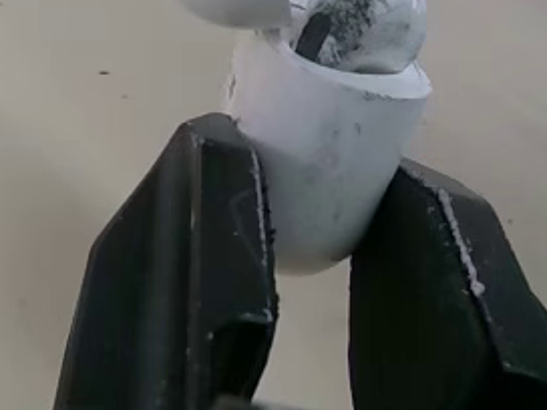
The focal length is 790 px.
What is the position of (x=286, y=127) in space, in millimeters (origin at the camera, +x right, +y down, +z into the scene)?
(1, -8, 79)

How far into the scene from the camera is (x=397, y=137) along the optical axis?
0.267 ft

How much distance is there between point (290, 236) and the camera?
0.084m

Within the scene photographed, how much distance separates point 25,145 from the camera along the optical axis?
207 millimetres

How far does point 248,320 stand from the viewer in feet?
0.205

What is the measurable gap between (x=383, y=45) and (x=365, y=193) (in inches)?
0.61

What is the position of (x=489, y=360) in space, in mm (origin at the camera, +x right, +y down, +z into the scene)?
(17, 12, 65)

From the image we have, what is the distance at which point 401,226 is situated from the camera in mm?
81

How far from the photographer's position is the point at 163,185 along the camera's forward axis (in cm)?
7.7

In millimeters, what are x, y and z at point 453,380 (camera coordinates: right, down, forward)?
(15, 15, 68)

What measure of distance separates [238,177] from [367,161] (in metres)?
0.015

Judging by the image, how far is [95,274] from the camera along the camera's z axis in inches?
2.87

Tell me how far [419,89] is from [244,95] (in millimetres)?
18

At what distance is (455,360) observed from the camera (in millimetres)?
68

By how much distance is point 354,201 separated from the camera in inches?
3.27
